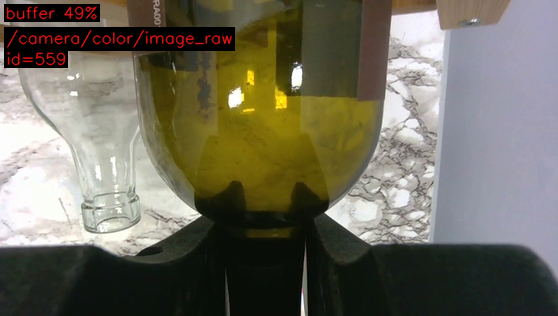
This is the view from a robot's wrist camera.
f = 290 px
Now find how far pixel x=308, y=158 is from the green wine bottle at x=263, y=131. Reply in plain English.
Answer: Best guess: 1.5 cm.
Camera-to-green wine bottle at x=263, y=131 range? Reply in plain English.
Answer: The green wine bottle at x=263, y=131 sits about 7.8 cm away.
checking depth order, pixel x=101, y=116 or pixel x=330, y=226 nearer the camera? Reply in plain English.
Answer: Pixel x=330, y=226 is closer to the camera.
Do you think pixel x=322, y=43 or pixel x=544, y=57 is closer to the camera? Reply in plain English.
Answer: Pixel x=322, y=43 is closest.
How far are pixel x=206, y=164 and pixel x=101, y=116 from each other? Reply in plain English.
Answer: Approximately 17.9 cm.
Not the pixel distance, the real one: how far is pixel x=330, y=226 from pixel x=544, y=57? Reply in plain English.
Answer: Approximately 28.3 cm.
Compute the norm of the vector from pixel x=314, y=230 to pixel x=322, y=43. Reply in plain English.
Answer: ~5.6 cm
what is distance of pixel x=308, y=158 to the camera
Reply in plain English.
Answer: Estimated at 8.3 cm.
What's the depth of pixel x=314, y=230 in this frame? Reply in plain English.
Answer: It's about 9.2 cm away.
